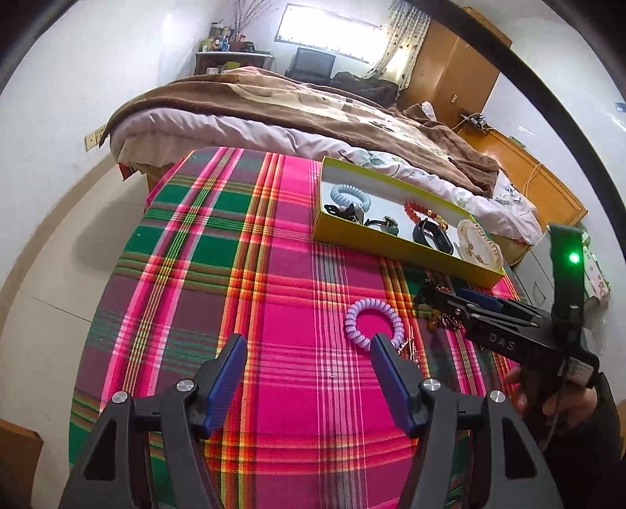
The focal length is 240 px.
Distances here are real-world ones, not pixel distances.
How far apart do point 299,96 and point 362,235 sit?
0.97 metres

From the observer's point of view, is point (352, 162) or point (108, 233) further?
point (108, 233)

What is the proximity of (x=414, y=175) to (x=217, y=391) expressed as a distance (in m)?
0.73

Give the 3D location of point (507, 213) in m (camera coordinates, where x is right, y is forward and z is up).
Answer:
(0.872, 0.777, 0.270)

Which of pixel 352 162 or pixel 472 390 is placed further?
pixel 352 162

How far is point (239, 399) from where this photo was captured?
5.17 inches

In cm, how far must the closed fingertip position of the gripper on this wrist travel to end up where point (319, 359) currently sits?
4.3

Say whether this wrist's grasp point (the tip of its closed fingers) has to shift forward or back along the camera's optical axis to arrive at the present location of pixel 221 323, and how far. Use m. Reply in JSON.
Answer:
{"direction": "forward", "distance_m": 0.030}

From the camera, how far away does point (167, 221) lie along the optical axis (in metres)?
0.20

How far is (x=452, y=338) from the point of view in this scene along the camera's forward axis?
207 mm

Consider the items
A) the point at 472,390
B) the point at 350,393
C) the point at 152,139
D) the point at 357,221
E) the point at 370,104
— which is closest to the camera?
the point at 350,393

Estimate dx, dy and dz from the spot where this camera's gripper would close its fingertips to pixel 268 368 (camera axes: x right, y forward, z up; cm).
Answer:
(-2.7, 2.0, -2.8)

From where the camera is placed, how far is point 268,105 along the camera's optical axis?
2.265 ft

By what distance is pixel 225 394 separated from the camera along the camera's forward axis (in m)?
0.08

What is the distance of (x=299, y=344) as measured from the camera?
0.549ft

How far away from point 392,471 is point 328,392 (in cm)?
7.9

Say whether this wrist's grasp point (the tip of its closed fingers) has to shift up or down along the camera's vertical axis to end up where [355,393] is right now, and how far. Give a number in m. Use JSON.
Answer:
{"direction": "down", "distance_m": 0.049}

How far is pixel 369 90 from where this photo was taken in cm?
181.6

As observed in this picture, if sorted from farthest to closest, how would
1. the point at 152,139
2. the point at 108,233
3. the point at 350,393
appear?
1. the point at 108,233
2. the point at 152,139
3. the point at 350,393

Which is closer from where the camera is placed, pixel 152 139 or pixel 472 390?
pixel 472 390

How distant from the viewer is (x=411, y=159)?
2.522 ft

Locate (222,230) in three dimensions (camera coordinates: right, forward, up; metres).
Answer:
(-0.084, 0.217, 0.042)

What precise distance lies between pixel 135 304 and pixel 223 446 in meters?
0.12

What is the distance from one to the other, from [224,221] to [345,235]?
0.397 ft

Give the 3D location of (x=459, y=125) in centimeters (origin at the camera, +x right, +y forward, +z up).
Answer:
(135.6, 157.4, 135.1)

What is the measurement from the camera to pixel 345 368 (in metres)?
0.16

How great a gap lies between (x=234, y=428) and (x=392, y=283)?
192 millimetres
